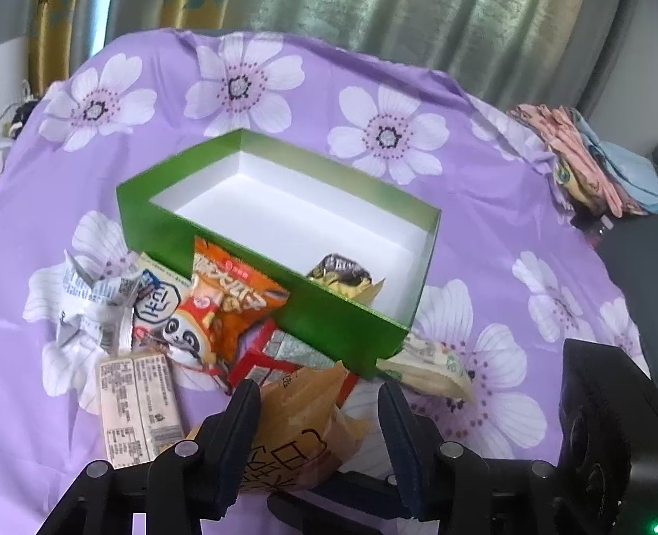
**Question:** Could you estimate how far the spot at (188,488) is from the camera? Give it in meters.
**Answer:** 0.057m

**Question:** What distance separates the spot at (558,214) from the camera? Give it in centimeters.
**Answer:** 66.4cm

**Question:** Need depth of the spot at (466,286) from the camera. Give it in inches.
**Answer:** 14.4in

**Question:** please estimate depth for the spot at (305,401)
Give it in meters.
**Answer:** 0.112m

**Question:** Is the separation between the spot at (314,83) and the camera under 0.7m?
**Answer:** Yes

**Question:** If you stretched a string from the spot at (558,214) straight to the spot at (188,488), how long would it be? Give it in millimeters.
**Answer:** 900mm

